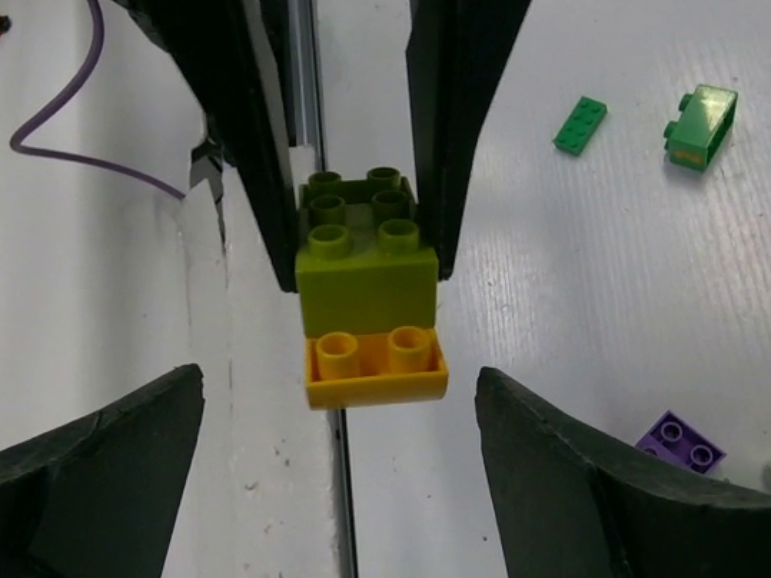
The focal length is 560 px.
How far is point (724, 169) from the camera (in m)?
0.300
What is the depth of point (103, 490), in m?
0.092
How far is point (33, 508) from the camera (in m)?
0.073
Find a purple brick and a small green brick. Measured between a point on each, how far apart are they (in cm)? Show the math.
Purple brick: at (671, 439), depth ≈ 27.5 cm
Small green brick: at (590, 112), depth ≈ 33.4 cm
Gap across the image ≈ 18.3 cm
Depth gap = 33.4 − 27.5 = 5.9 cm
Straight-line distance = √(gap across the image² + depth gap²) = √(18.3² + 5.9²) = 19.2 cm
